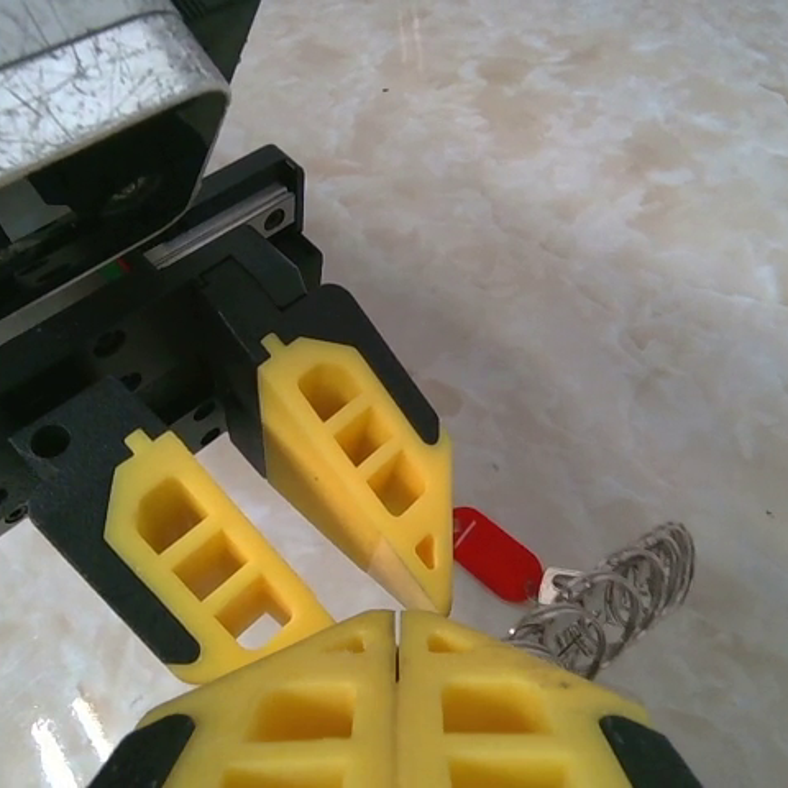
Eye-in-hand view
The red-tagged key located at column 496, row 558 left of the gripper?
No.
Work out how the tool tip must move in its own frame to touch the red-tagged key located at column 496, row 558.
Right by 4.0 centimetres, down by 9.7 centimetres and forward by 13.7 centimetres.
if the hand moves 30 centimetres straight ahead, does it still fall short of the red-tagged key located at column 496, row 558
No.
